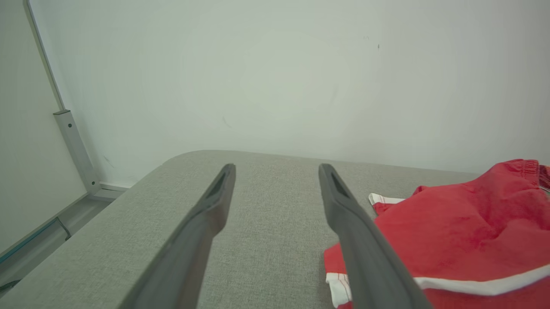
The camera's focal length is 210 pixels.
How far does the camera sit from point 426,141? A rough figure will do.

55 centimeters

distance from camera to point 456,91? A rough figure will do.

49 centimeters

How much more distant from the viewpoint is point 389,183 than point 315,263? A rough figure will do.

14 centimeters

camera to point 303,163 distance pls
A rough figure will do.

41 centimeters

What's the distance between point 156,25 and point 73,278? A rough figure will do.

54 centimeters

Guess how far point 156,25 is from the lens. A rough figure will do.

51 centimeters

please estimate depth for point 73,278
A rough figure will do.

20 centimeters

